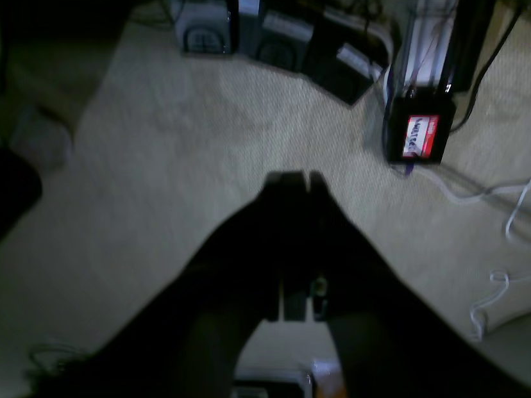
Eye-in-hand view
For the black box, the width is eleven centimetres.
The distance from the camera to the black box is sixty-three centimetres.
